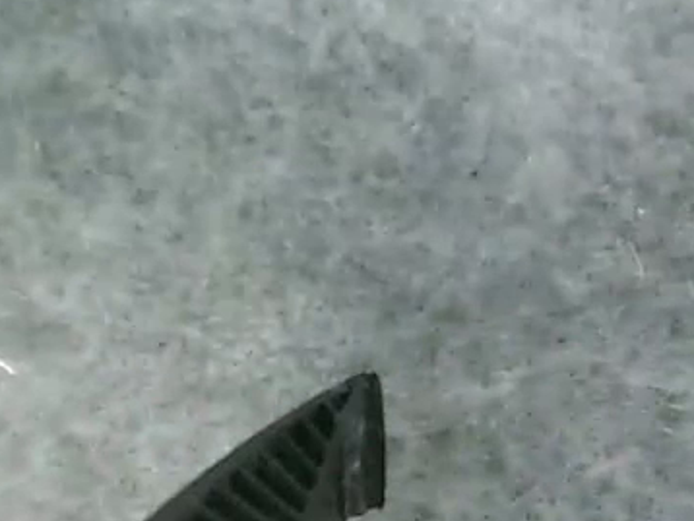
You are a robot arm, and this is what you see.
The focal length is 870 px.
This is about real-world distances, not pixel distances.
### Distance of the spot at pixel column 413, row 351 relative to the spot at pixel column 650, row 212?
In the real scene, the spot at pixel column 650, row 212 and the spot at pixel column 413, row 351 are separated by 4.4 centimetres, point to point.

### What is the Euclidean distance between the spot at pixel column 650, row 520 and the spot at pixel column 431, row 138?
The segment joining the spot at pixel column 650, row 520 and the spot at pixel column 431, row 138 has a length of 7.1 centimetres.

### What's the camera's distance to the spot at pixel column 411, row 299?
The camera sees the spot at pixel column 411, row 299 at a depth of 13.3 centimetres.

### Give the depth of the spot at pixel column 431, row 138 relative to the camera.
From the lens, the spot at pixel column 431, row 138 is about 13.1 centimetres away.

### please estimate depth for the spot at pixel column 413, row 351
The distance from the camera to the spot at pixel column 413, row 351 comes out to 13.3 centimetres.

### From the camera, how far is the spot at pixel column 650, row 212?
Looking through the camera, the spot at pixel column 650, row 212 is about 13.4 centimetres away.

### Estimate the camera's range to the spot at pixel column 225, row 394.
The camera sees the spot at pixel column 225, row 394 at a depth of 13.2 centimetres.

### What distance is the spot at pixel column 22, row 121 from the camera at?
From the viewpoint of this photo, the spot at pixel column 22, row 121 is 12.8 centimetres away.

